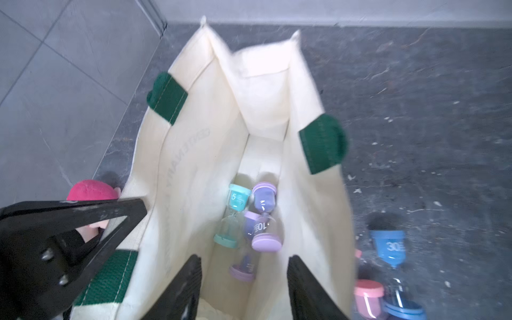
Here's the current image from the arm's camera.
jaw tips to the bag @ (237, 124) forward along the gripper's pointing direction (cm)	24.4
left or right from the fingertips to the bag	left
